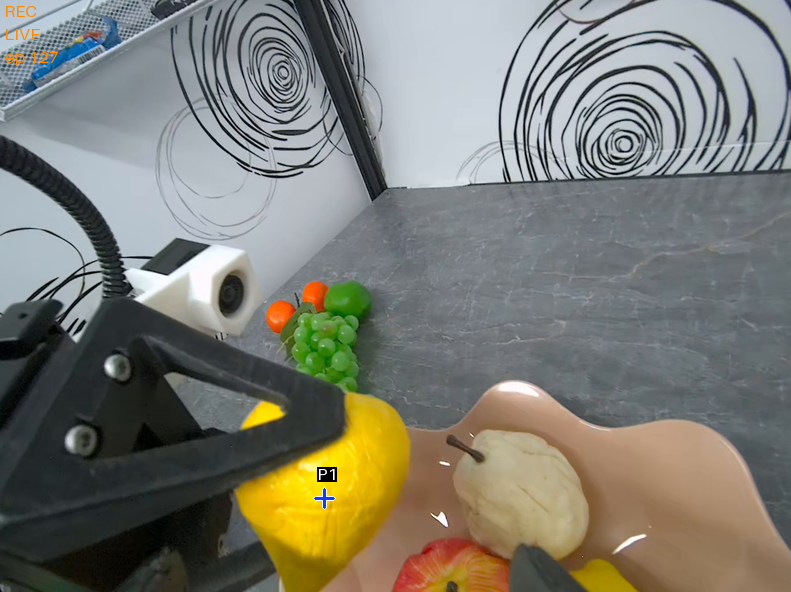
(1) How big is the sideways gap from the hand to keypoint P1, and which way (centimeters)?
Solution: 0.4 cm to the left
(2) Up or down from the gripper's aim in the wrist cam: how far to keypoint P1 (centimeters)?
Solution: 0.5 cm up
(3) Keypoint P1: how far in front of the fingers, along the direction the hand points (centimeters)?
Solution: 1.5 cm
